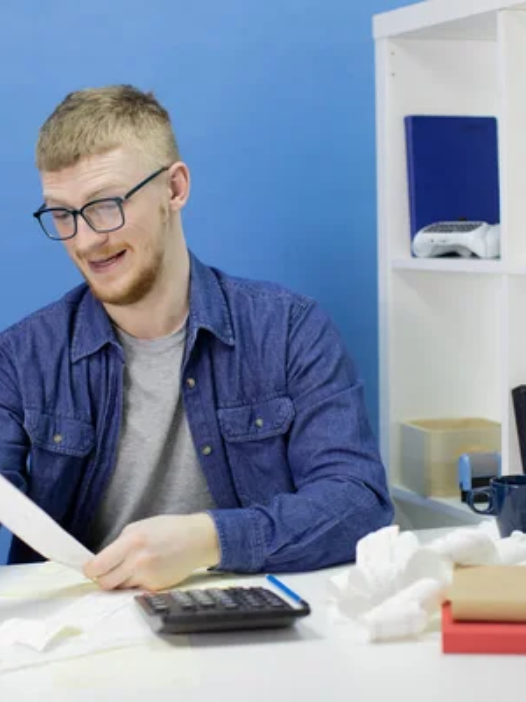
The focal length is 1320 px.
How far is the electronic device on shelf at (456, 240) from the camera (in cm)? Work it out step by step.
Edges: (412, 240), (500, 240)
True span across the view ~ 16.3 cm
Span in the image = 500 - 412 = 88 px
Depth = focal length * true span / span in the image = 1320 * 16.3 / 88 = 244.5 cm
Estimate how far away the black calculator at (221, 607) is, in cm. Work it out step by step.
Edges: (142, 613), (304, 605)
True span across the view ~ 17.4 cm
Span in the image = sqrt((304 - 142)**2 + (613 - 605)**2) = 162 px
Depth = focal length * true span / span in the image = 1320 * 17.4 / 162 = 141.8 cm
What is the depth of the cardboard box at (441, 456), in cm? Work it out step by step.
Edges: (399, 449), (500, 449)
True span across the view ~ 19.8 cm
Span in the image = 500 - 399 = 101 px
Depth = focal length * true span / span in the image = 1320 * 19.8 / 101 = 258.8 cm
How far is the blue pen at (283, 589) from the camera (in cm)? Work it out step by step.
Edges: (266, 575), (305, 604)
True span across the view ~ 5.7 cm
Span in the image = sqrt((305 - 266)**2 + (604 - 575)**2) = 49 px
Depth = focal length * true span / span in the image = 1320 * 5.7 / 49 = 153.6 cm
